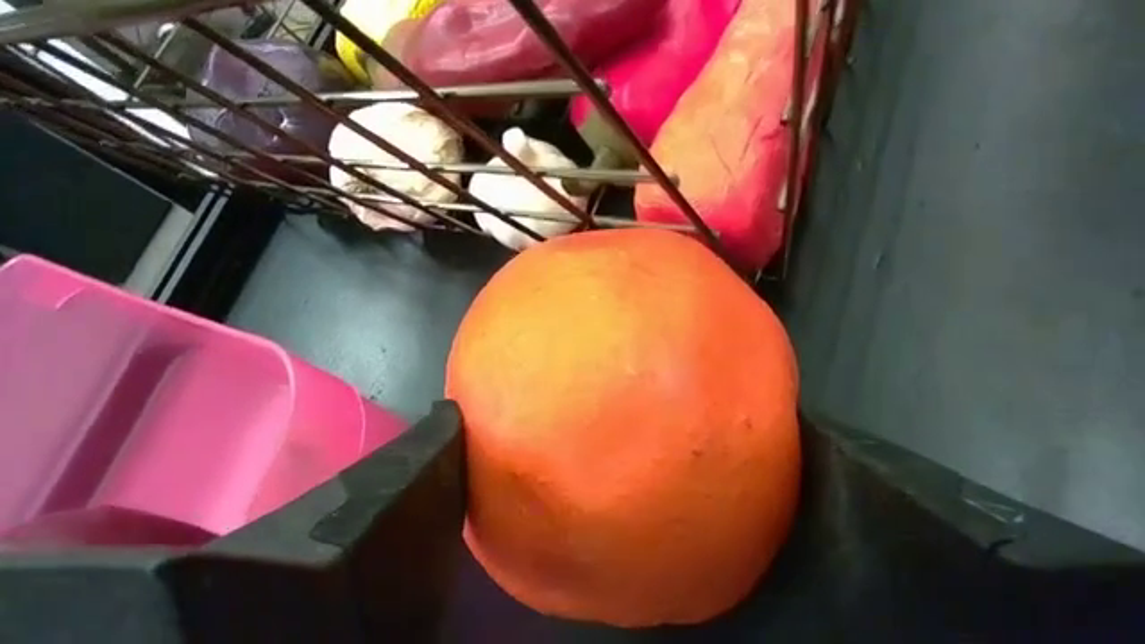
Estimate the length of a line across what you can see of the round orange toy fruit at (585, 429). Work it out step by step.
True size ~ 5.5 cm
Edge pixels: (466, 435), (796, 420)
Apparent size = sqrt((796 - 466)**2 + (435 - 420)**2) = 330 px
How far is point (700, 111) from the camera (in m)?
0.144
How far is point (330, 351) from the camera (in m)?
0.220
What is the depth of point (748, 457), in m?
0.090
